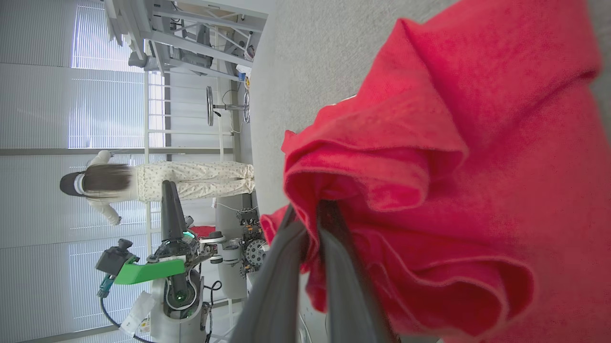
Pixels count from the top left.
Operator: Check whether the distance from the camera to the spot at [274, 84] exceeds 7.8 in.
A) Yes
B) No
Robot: A)
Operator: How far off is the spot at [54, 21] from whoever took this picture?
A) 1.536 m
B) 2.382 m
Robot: B)
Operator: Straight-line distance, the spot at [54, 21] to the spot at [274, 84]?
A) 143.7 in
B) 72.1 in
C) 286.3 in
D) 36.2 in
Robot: A)
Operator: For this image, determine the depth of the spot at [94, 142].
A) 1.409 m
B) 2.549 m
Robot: B)
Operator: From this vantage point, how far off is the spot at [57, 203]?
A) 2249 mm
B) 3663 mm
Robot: A)
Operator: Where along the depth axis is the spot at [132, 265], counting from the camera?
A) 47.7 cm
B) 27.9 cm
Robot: B)
